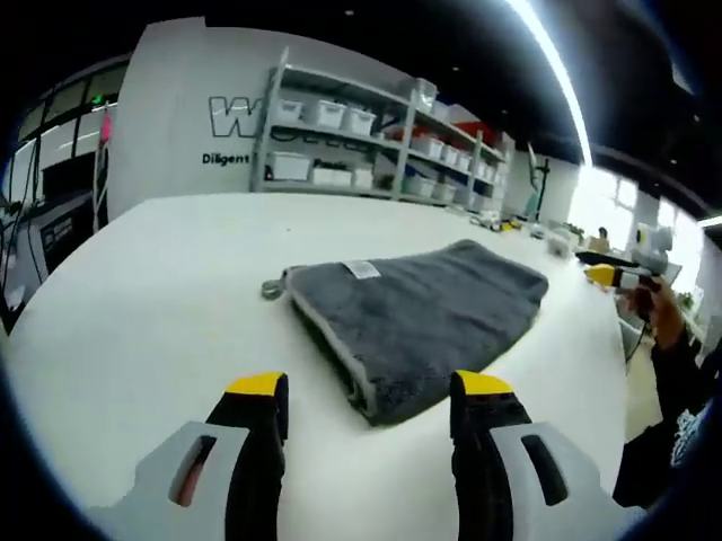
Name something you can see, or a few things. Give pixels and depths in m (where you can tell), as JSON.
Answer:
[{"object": "white worktop", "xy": [146, 293]}, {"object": "folded grey towel", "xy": [417, 316], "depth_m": 0.190}]

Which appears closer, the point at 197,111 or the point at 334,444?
the point at 334,444

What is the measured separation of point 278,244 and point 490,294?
0.319m

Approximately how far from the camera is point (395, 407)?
11.9 cm

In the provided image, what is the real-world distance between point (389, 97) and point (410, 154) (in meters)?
1.170

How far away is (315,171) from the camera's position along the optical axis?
2.298 m

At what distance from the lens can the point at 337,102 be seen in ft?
7.558

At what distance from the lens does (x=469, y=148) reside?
3508mm

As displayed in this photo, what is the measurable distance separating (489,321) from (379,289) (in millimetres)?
110

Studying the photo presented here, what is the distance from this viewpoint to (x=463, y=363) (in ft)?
0.505

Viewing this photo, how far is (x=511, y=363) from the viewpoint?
7.16 inches

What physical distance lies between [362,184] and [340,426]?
9.064ft

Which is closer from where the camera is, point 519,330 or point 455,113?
point 519,330

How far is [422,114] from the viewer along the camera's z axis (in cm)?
239.7

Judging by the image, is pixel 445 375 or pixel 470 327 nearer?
pixel 445 375

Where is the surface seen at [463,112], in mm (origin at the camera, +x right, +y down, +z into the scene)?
(1801, -2889, 3423)

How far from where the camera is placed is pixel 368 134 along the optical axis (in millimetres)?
2128

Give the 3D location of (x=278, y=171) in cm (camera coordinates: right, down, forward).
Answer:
(-83.7, -94.1, 206.3)
